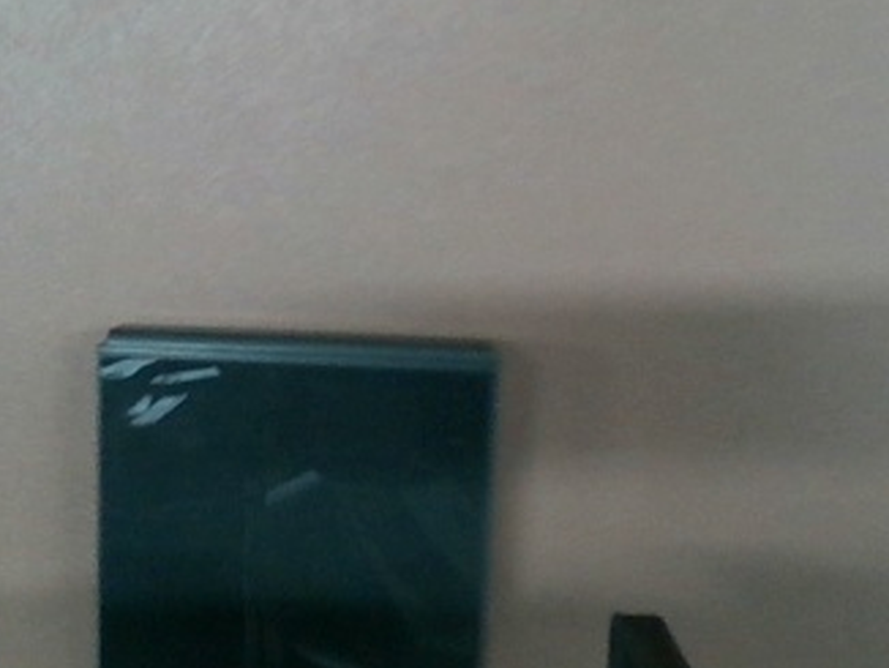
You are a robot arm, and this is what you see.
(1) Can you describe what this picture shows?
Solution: A blurry close view shows a dark, glossy rectangular object with pale glints on it against a plain beige surface, with a small dark tip poking in at the bottom right.
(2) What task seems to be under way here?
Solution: Possibly approaching an object to grasp it
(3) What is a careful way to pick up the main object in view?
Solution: Grip it gently by its opposite side edges, since its smooth face may be slippery.
(4) gripper to the black phone at [293, 552] move?? left right up down fwd back
Solution: 0.4 cm to the left, 0.2 cm up, 2.9 cm forward
